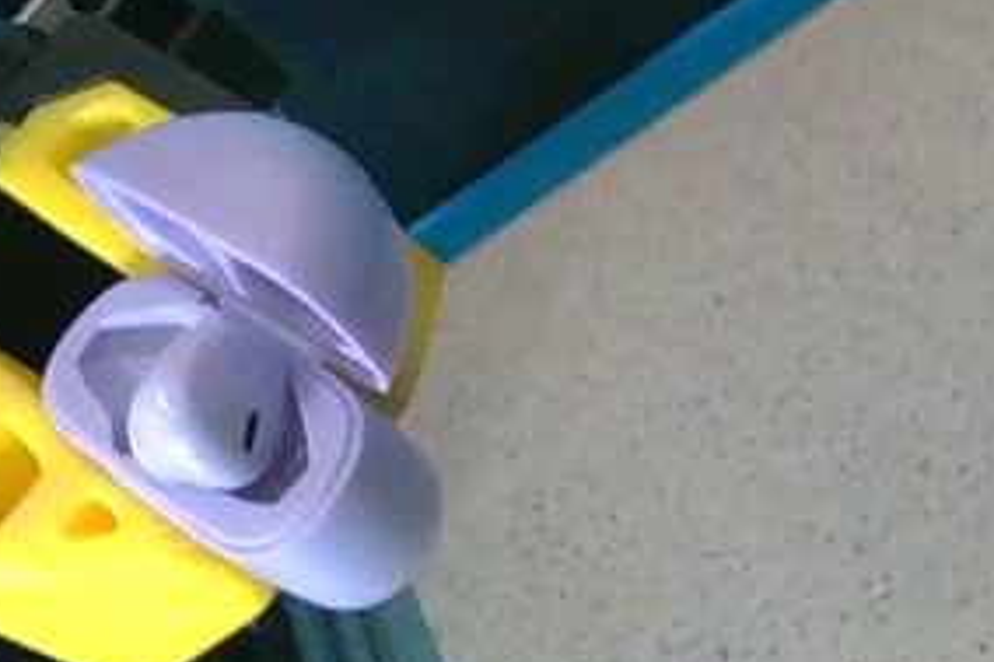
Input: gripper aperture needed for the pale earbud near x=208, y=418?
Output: Approximately 1.4 centimeters.
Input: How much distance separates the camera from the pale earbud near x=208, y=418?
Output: Approximately 12.8 centimeters.
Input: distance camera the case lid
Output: Approximately 13.1 centimeters.
